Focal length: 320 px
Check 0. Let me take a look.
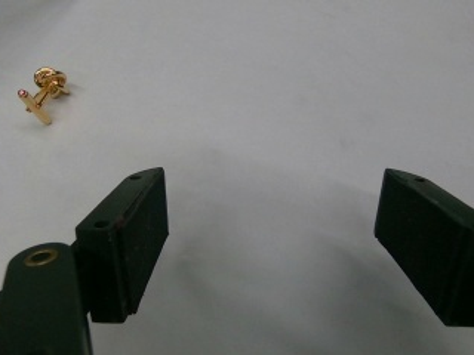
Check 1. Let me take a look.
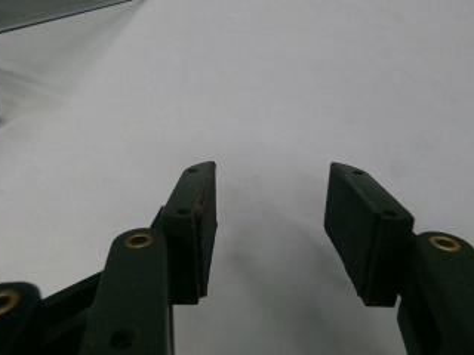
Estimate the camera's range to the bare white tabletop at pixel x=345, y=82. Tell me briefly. Roughly 16.1 cm.
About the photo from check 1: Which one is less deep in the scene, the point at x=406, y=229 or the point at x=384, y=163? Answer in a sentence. The point at x=406, y=229 is nearer.
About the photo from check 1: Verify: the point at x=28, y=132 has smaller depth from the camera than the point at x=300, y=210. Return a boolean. False
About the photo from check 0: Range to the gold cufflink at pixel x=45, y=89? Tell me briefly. Looks like 14.8 cm.
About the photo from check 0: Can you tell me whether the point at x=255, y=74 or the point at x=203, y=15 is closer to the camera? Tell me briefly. The point at x=255, y=74.
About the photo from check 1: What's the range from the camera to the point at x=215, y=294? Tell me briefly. Close to 10.9 cm.
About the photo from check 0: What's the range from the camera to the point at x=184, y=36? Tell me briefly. Depth: 18.3 cm.
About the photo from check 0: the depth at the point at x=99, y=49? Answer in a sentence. The point at x=99, y=49 sits about 17.6 cm away.
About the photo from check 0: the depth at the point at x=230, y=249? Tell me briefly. About 11.4 cm.
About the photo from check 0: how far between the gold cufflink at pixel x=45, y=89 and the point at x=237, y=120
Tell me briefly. 8.9 cm
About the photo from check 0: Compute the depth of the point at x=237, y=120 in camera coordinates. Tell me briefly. Depth: 14.8 cm.
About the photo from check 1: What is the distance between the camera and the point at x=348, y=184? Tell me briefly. 8.3 cm or so.
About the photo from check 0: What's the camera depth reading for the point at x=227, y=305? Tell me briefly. 10.3 cm from the camera.
